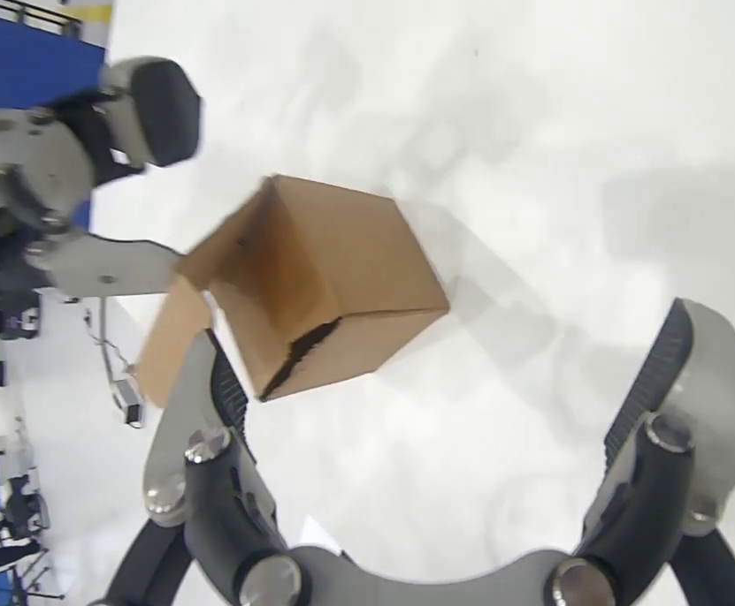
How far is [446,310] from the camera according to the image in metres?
0.226

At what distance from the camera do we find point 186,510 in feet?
0.250

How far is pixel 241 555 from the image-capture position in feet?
0.217

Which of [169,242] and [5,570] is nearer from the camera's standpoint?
[169,242]

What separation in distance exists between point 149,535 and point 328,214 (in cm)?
15.6

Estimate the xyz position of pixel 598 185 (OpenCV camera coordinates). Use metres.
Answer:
(0.103, -0.052, 0.172)

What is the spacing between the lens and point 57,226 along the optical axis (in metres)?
0.171

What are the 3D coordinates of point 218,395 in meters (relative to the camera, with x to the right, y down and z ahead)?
(-0.032, 0.021, 0.102)

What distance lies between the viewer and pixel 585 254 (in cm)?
17.7

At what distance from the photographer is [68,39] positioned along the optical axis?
1052 mm

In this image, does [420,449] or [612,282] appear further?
[420,449]

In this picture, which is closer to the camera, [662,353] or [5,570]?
[662,353]

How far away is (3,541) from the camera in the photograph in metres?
4.212

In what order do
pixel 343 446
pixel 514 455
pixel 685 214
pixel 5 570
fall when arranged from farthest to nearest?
pixel 5 570, pixel 343 446, pixel 514 455, pixel 685 214

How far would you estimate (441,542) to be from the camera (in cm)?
24.3

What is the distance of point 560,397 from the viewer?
0.188 meters

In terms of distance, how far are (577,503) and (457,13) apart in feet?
0.845

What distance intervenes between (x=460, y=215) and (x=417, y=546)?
201 mm

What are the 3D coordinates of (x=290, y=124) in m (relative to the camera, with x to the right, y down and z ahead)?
(-0.052, -0.136, 0.323)

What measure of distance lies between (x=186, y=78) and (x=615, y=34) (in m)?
0.221

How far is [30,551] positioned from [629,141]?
5.827 m

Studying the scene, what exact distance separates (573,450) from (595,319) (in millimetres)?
63

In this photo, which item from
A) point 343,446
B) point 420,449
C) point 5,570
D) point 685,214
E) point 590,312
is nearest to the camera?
point 685,214
